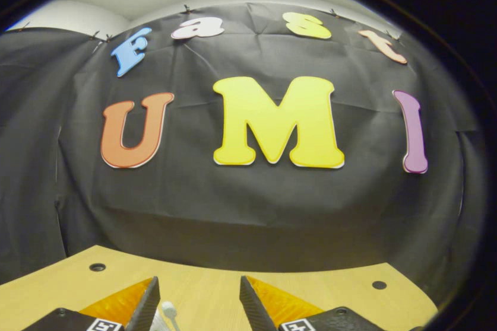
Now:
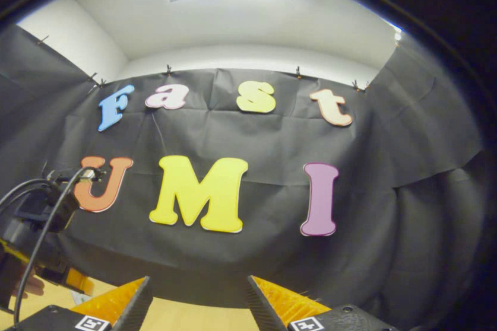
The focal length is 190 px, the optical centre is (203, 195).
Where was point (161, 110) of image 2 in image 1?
[195, 39]
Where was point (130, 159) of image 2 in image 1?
[169, 93]
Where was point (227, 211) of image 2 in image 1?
[323, 139]
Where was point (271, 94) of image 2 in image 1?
[321, 24]
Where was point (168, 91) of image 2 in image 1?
[196, 23]
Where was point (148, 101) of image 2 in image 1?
[174, 35]
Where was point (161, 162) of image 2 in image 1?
[215, 86]
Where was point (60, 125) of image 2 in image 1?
[68, 84]
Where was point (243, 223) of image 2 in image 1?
[344, 155]
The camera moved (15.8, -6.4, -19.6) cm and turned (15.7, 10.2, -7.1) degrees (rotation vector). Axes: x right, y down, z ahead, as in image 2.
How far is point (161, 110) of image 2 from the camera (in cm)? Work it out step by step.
In image 1: (195, 39)
Lens distortion: too large to triangulate
Depth by eye ≈ 87.9 cm
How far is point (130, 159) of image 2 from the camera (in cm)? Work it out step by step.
In image 1: (169, 93)
Lens distortion: too large to triangulate
Depth by eye ≈ 81.2 cm
